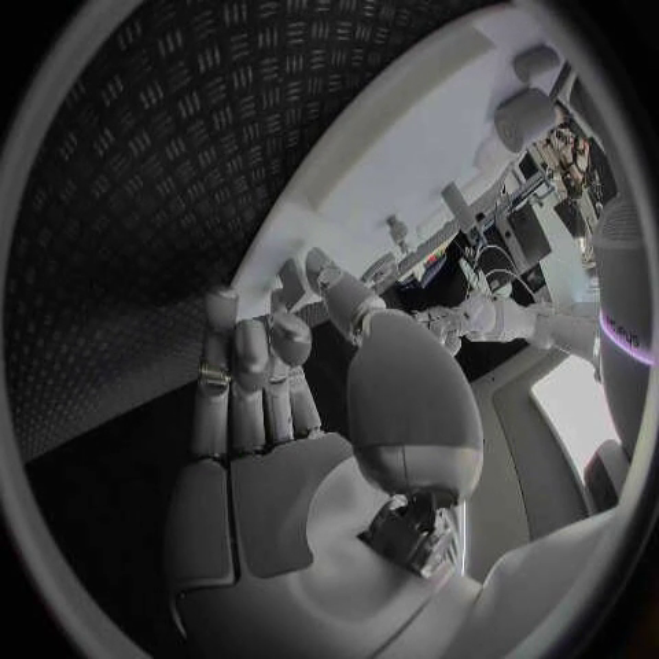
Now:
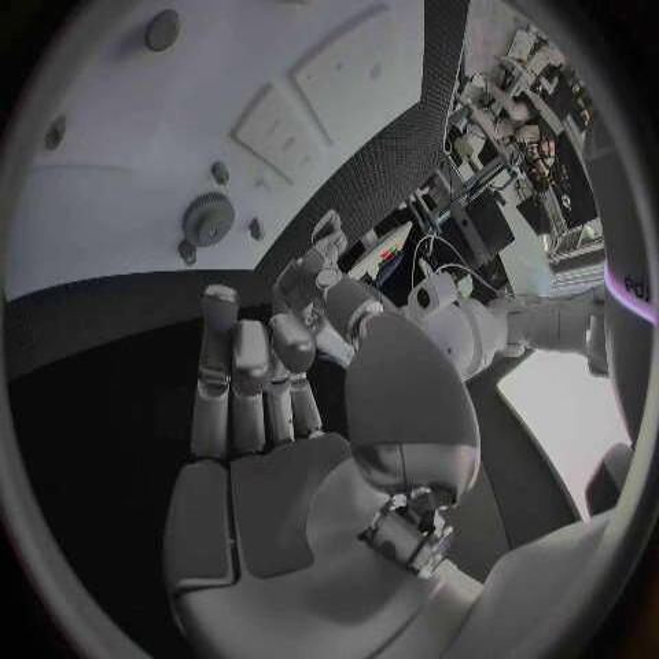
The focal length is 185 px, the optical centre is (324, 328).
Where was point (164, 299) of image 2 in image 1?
[314, 315]
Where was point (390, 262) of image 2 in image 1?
[434, 264]
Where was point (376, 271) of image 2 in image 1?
[422, 272]
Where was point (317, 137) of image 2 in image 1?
[443, 219]
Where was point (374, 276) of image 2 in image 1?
[419, 277]
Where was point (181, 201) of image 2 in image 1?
[374, 259]
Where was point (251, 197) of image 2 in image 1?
[398, 252]
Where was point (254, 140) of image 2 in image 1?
[423, 230]
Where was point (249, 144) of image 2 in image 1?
[420, 232]
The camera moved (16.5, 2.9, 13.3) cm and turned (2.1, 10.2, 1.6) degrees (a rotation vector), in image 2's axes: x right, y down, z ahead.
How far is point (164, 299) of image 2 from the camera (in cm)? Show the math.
Same point in image 1: (314, 315)
Lens distortion: too large to triangulate
Depth ~ 22.0 cm
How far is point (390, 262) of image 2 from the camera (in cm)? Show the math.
Same point in image 1: (434, 264)
Lens distortion: too large to triangulate
Depth ~ 183.4 cm
